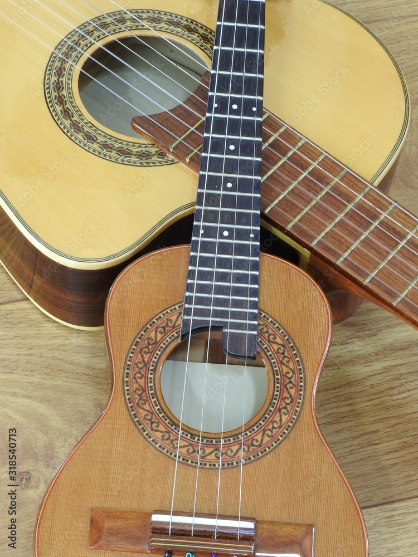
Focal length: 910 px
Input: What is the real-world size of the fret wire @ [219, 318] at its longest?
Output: 4.3 cm.
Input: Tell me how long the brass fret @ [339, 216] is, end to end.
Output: 5.1 cm.
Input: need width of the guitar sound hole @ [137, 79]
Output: 9.1 cm.
